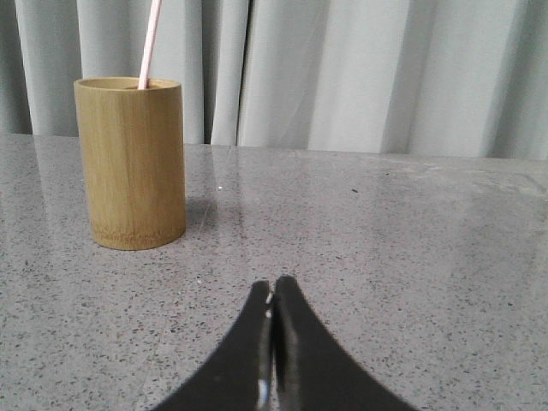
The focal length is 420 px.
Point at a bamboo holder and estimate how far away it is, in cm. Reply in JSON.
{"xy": [130, 128], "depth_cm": 30.7}
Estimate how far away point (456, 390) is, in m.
0.226
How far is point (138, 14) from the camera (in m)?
0.648
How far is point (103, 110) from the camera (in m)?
0.301
